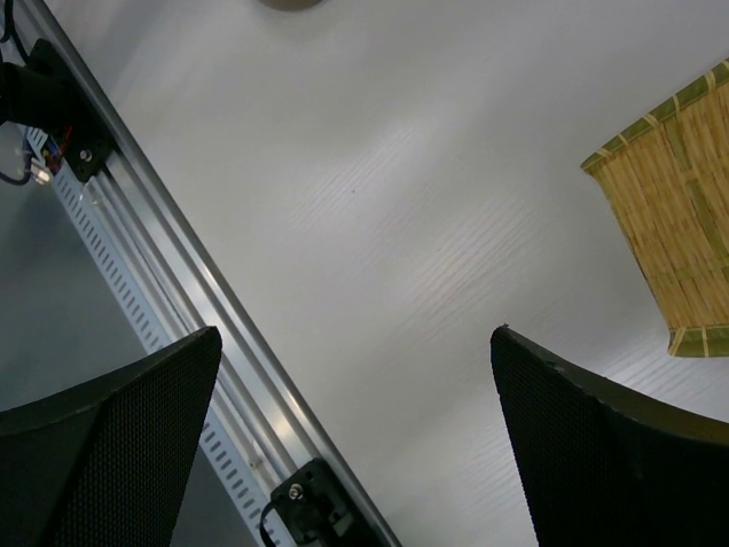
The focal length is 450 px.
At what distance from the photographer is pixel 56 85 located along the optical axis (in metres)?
0.51

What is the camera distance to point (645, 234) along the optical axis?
0.858 ft

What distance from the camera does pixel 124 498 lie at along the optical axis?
0.09 meters

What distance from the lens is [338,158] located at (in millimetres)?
380

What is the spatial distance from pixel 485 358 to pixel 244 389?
0.762ft

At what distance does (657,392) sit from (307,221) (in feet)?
0.94

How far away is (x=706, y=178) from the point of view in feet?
0.83

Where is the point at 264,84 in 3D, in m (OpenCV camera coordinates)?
(-0.093, -0.175, 0.414)

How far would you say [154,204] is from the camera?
1.575 ft

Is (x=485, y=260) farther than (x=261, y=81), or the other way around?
(x=261, y=81)

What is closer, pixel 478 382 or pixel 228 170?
pixel 478 382

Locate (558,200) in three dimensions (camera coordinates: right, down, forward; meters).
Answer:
(0.132, -0.050, 0.304)

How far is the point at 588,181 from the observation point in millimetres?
295

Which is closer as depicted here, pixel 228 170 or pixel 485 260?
pixel 485 260

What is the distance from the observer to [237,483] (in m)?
0.43

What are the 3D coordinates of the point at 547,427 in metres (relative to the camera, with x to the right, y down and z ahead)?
(0.044, 0.037, 0.107)

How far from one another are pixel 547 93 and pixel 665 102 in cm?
7.6

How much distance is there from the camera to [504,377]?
13.8 centimetres

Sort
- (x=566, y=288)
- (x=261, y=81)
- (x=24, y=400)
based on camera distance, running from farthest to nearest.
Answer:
(x=24, y=400)
(x=261, y=81)
(x=566, y=288)

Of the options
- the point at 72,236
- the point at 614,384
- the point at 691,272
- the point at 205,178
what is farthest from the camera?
the point at 72,236

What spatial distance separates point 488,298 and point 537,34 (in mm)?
186

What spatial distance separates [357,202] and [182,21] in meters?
0.28

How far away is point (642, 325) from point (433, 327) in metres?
0.14
